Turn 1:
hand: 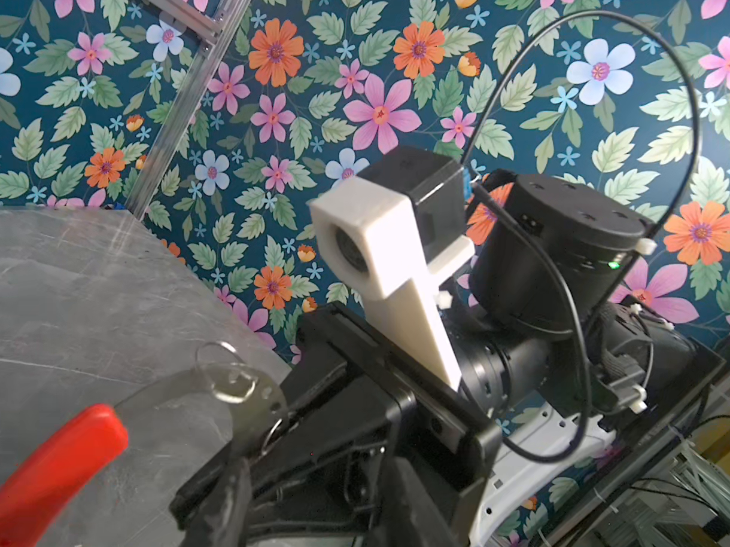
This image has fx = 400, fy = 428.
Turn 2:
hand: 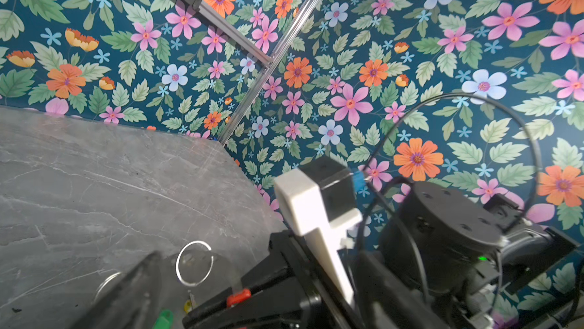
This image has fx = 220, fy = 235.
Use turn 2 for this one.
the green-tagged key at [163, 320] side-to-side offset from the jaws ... 143 millimetres left
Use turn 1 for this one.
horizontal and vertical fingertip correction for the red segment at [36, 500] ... 75 millimetres left; 16 millimetres down
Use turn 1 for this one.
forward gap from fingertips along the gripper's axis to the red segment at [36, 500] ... 8 millimetres
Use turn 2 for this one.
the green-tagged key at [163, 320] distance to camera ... 326 millimetres
